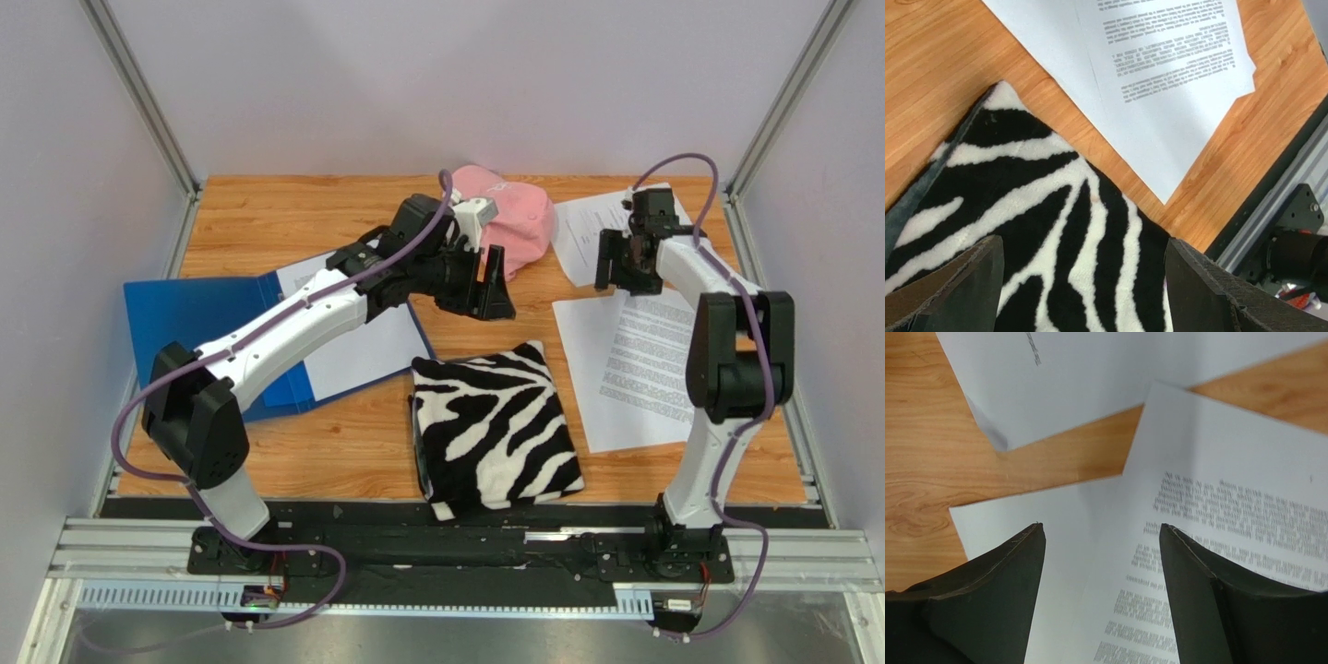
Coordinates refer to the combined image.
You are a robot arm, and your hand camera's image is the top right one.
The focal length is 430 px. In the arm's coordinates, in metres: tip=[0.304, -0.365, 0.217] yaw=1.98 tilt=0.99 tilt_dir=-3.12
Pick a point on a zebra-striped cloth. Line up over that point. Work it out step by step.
Zebra-striped cloth: pixel (1055, 182)
Going straight down, the gripper lands at: (966, 223)
Offset right in the image ≈ 0.063 m
Offset up in the image ≈ 0.029 m
Image right, in the arm's axes = (cos(yaw), sin(yaw)) = (cos(1.98), sin(1.98)) = (-0.398, 0.917)
Image up, in the arm's axes = (-sin(yaw), cos(yaw)) = (-0.917, -0.398)
Move = offset right * image right + offset up * image up = 0.063 * (-0.398, 0.917) + 0.029 * (-0.917, -0.398) = (-0.052, 0.046) m
New position = tip + move = (0.304, -0.365) + (-0.052, 0.046) = (0.252, -0.319) m
Distance to move = sqrt((-0.052)^2 + 0.046^2) = 0.069 m
Lined up before the move (within 0.02 m)? 0.069 >= 0.02, so no
